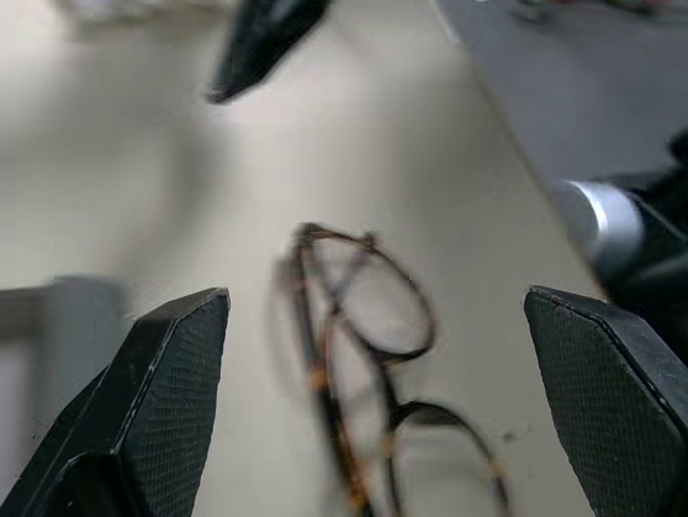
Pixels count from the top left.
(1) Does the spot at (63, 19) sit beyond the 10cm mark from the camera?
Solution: yes
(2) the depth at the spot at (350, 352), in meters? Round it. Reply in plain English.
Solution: The range from the camera to the spot at (350, 352) is 0.17m.
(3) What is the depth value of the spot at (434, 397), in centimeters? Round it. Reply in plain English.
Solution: The distance between the lens and the spot at (434, 397) is 16cm.
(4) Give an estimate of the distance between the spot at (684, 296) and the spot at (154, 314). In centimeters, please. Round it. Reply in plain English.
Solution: As the crow flies, the spot at (684, 296) to the spot at (154, 314) is 30cm.
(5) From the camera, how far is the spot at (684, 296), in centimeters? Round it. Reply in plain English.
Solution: From the viewpoint of this photo, the spot at (684, 296) is 28cm away.
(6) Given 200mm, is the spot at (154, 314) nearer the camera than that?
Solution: yes
